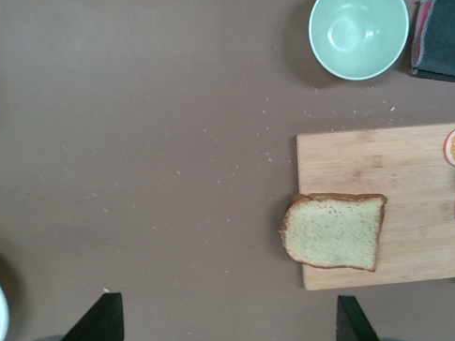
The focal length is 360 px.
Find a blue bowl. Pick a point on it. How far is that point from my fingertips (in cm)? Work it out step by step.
Where the fingertips would meet: pixel (233, 304), depth ≈ 16.4 cm
Blue bowl: pixel (360, 18), depth ≈ 45.6 cm
Forward = object depth - fingertip depth = 45.6 - 16.4 = 29.2 cm
Right of the fingertips ≈ 14.1 cm
Down from the fingertips ≈ -25.5 cm
Straight-line distance = sqrt(forward^2 + right^2 + down^2) = sqrt(29.2^2 + 14.1^2 + (-25.5)^2) = 41.3 cm
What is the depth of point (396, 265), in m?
0.547
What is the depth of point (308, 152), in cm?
50.1
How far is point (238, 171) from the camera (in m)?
0.522
